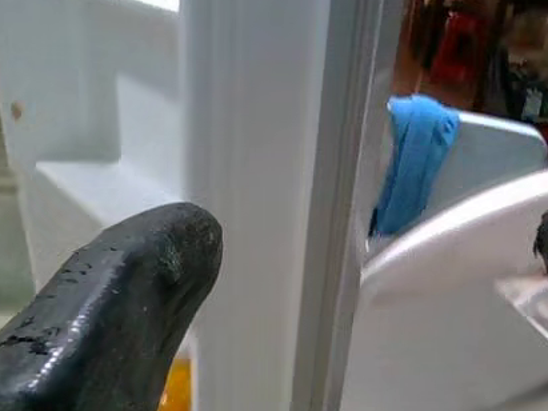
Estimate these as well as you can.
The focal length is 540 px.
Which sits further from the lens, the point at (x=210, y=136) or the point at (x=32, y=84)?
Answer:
the point at (x=32, y=84)
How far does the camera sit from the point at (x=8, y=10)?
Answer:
approximately 21.2 inches
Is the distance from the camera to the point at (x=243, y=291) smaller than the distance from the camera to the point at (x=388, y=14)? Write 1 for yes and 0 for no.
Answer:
0
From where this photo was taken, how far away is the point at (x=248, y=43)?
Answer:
approximately 12.1 inches
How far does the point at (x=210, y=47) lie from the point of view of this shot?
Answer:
approximately 11.8 inches
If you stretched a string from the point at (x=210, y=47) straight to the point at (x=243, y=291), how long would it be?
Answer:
approximately 6.9 inches
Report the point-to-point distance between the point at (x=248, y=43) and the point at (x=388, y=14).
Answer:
approximately 3.5 inches
